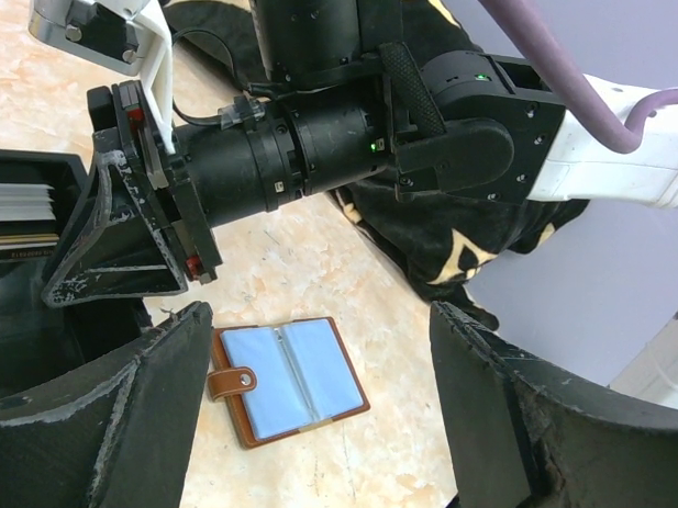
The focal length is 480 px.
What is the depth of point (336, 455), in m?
0.418
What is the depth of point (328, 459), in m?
0.410
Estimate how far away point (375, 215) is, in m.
0.663
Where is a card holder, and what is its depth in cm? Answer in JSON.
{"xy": [284, 381], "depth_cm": 41.8}
